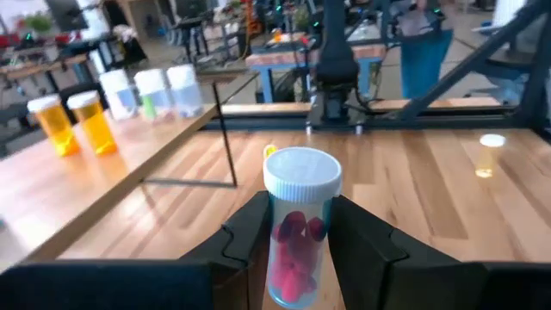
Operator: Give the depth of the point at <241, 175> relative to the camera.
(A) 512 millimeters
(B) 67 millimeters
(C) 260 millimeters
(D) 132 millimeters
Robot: A
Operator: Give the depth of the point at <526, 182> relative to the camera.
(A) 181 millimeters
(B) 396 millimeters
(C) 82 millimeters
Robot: B
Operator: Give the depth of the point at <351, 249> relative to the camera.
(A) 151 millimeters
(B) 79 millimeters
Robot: B
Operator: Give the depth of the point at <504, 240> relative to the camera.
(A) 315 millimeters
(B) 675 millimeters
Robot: A
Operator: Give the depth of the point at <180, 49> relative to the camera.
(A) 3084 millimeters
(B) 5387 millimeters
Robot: B
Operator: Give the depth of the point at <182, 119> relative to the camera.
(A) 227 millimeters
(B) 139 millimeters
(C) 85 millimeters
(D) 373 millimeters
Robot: D
